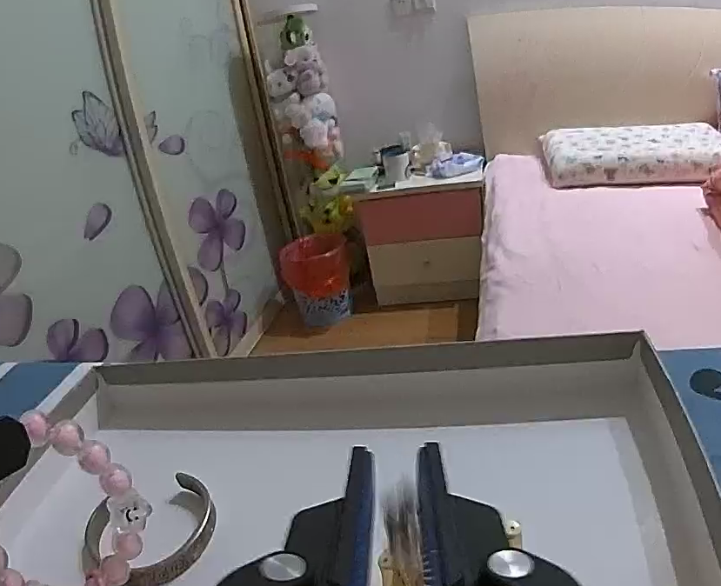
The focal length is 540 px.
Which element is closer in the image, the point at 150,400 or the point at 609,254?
the point at 150,400

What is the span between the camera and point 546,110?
1.826 meters

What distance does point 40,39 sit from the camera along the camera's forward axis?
3.457 ft

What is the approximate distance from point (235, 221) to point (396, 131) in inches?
28.51

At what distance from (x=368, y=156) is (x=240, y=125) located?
0.533 m

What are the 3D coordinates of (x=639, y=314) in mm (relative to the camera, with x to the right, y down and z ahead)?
(495, 33, 865)

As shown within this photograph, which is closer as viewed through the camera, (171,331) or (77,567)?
(77,567)

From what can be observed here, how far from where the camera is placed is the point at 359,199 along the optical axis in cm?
189.6

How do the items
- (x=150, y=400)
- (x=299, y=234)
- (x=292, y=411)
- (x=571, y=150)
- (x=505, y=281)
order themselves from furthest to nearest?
(x=299, y=234)
(x=571, y=150)
(x=505, y=281)
(x=150, y=400)
(x=292, y=411)

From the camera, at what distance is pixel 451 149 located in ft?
6.730

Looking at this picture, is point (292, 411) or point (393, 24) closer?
point (292, 411)

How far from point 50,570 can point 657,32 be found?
7.074 feet

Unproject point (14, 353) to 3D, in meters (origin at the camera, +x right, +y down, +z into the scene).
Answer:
(-0.757, 0.118, 0.989)

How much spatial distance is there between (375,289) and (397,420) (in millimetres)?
1769

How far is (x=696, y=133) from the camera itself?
5.006 feet

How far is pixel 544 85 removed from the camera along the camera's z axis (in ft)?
5.892

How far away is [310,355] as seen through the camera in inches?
11.13

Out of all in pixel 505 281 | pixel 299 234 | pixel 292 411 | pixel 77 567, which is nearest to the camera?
pixel 77 567

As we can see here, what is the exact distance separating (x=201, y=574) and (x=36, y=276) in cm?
112.4

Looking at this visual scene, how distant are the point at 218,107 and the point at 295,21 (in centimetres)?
43.5

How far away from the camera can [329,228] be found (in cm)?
208.1

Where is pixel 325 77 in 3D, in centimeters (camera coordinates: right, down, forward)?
(-14.2, -83.4, 196.5)

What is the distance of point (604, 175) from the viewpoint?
1.475 m
